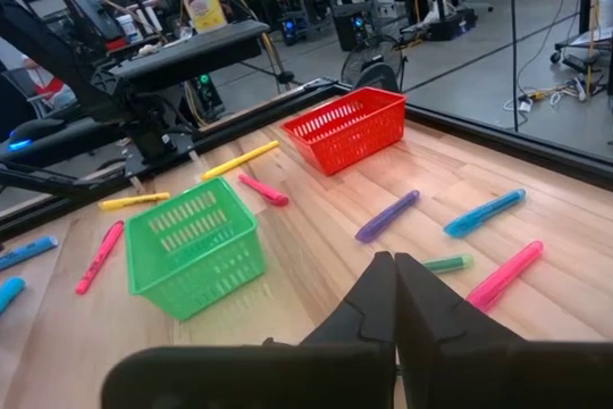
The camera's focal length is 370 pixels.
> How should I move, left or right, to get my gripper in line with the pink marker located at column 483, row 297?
Right, I think.
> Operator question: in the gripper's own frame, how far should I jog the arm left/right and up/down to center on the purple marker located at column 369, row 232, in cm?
Go 0.1 centimeters right and 9.2 centimeters down.
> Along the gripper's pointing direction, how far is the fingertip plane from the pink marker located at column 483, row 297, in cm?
Approximately 12.5 centimeters.
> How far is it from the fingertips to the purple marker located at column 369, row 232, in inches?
9.7 inches.
